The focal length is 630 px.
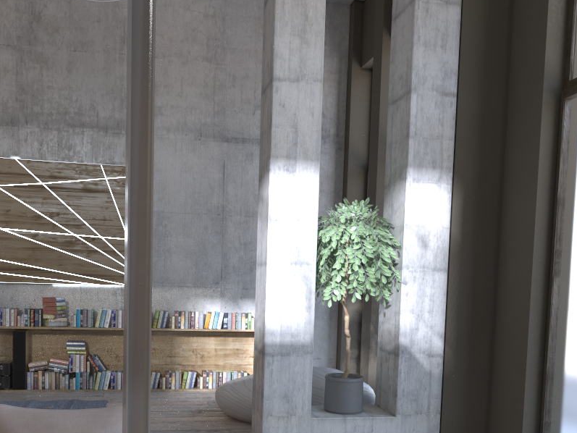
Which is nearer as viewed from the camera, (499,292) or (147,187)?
(147,187)

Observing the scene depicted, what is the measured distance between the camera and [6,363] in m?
7.40

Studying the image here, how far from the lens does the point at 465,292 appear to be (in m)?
5.41

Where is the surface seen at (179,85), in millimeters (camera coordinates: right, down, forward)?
(-1392, -1651, 8439)

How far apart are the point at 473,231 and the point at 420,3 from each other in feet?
6.20

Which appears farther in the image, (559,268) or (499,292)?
(499,292)

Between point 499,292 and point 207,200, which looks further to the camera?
point 207,200

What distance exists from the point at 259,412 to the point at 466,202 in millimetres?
2467

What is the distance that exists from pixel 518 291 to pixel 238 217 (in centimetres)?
421

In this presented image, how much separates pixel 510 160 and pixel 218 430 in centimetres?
357

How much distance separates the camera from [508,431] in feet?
16.6

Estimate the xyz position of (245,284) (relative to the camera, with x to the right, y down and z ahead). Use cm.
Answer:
(-57, 91, 842)

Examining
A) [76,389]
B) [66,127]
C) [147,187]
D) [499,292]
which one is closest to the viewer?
[147,187]

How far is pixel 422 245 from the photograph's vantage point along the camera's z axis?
5.35 m

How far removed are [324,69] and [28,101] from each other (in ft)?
12.5

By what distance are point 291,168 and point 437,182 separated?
1.25 m

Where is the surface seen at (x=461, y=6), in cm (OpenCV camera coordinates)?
(141, -169, 560)

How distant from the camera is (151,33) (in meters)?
1.62

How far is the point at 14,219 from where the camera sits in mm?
7757

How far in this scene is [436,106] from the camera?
5.47 meters

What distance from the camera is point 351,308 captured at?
8541 millimetres

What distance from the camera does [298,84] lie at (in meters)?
5.23

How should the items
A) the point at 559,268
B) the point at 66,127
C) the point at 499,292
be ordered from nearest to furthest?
the point at 559,268
the point at 499,292
the point at 66,127
